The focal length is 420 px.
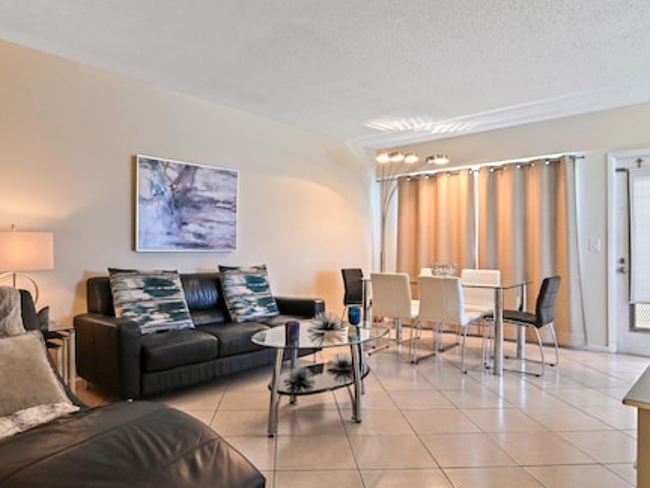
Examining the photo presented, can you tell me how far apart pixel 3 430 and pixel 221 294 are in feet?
8.23

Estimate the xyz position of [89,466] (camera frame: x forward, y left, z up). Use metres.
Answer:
(1.25, 0.74, -0.69)

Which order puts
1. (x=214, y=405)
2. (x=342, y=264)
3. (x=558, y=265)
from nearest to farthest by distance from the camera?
(x=214, y=405)
(x=558, y=265)
(x=342, y=264)

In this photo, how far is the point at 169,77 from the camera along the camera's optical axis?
11.6 ft

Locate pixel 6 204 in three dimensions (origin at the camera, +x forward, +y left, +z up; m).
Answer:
(2.86, 2.28, 0.28)

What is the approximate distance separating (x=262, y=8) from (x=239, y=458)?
7.97 ft

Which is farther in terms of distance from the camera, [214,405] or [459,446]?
[214,405]

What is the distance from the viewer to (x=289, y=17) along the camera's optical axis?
2.64 m

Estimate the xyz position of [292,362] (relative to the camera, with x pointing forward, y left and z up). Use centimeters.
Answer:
(326, 26, -93)

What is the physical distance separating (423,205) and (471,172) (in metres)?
0.74

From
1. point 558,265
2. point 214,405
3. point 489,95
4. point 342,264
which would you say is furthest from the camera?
point 342,264

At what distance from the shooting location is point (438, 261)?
5690 millimetres

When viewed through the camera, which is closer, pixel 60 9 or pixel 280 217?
pixel 60 9

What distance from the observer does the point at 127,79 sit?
357 cm

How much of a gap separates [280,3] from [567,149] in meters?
3.83

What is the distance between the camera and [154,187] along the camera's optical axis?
12.2 ft

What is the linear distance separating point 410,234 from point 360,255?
75 cm

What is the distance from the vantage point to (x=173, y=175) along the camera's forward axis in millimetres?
3860

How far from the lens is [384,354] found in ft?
14.7

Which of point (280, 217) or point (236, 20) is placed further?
point (280, 217)

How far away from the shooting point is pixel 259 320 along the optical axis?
3870 mm

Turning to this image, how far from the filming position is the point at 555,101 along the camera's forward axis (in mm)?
4332

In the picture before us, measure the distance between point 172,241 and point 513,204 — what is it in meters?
3.91
